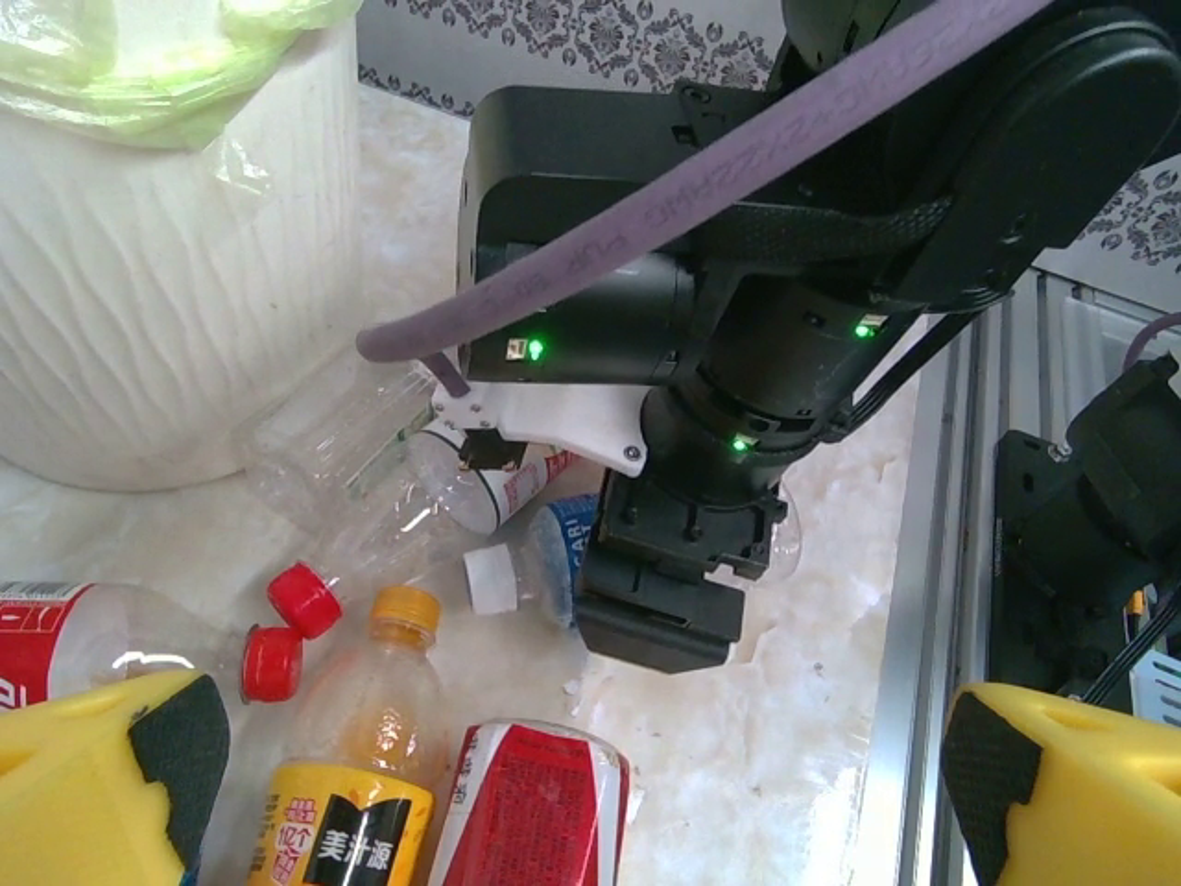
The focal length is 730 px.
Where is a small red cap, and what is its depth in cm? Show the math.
Position in the image: (301, 598)
Opposite edges: (281, 574), (328, 628)
Span in pixels = √((328 - 281)² + (628 - 574)²) = 72 px
True span ≈ 3.1 cm
Distance = focal length × true span / span in pixels = 730 × 3.1 / 72 = 31.4 cm
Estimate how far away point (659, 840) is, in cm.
30.9
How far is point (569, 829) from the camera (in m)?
0.249
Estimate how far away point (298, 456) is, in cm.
35.7
